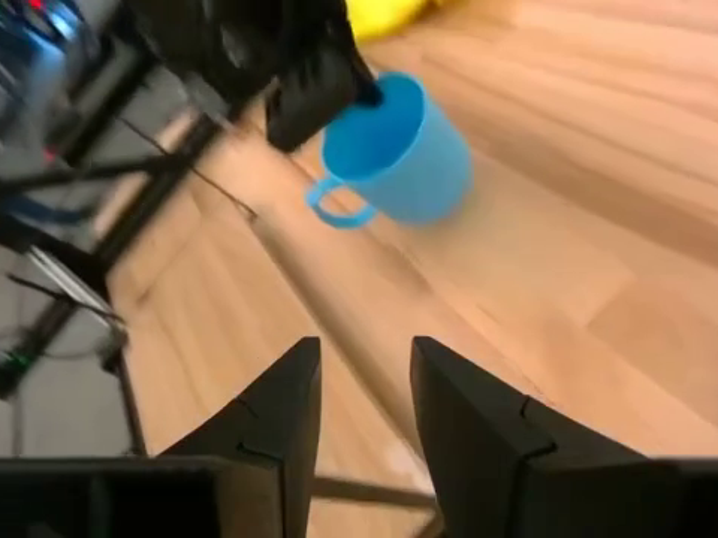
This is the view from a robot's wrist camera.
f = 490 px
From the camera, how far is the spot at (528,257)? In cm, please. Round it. 36 cm.
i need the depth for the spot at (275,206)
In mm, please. Estimated at 559 mm.
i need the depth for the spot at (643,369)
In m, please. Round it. About 0.29 m from the camera.
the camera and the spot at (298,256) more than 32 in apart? No
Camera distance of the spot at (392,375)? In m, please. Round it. It's 0.37 m away.
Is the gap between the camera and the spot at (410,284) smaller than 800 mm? Yes
